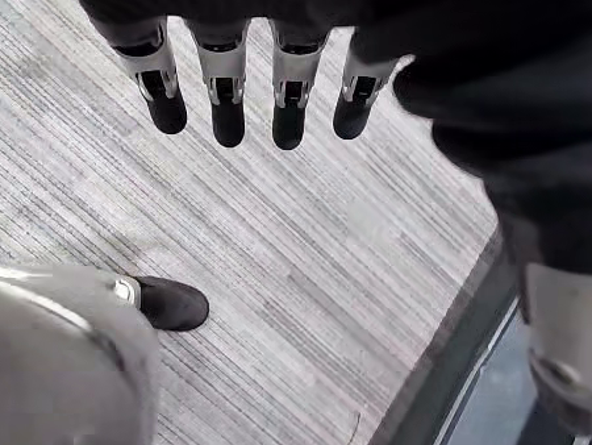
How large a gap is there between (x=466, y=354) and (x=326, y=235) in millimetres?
257

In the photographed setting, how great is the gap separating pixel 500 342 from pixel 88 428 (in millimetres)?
542

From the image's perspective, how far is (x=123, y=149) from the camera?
554 mm

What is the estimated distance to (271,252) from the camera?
0.59 meters

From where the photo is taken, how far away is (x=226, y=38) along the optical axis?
4.86 inches

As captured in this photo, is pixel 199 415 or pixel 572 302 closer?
pixel 572 302

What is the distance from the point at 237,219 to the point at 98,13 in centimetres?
50.3

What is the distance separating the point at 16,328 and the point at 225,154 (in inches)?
19.61

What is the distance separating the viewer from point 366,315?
2.030 ft

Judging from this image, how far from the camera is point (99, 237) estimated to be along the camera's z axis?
0.52m

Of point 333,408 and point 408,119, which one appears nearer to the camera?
point 333,408

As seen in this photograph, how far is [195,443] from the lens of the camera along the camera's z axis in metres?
0.51

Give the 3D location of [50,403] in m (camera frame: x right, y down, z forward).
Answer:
(-0.080, 0.059, 0.125)

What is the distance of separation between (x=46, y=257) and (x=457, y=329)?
611 mm

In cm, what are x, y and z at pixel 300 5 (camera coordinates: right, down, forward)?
(0.1, -4.1, 7.8)

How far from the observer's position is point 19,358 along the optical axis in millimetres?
118

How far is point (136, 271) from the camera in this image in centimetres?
52.7

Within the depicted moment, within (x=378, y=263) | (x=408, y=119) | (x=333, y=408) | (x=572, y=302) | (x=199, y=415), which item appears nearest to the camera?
(x=572, y=302)

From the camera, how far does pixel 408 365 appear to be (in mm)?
624

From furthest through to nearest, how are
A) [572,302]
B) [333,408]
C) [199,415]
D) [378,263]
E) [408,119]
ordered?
1. [408,119]
2. [378,263]
3. [333,408]
4. [199,415]
5. [572,302]

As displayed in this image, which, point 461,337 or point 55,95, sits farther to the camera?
point 461,337

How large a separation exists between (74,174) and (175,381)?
0.31 meters

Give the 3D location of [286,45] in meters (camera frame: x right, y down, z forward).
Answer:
(-0.003, -0.056, 0.130)
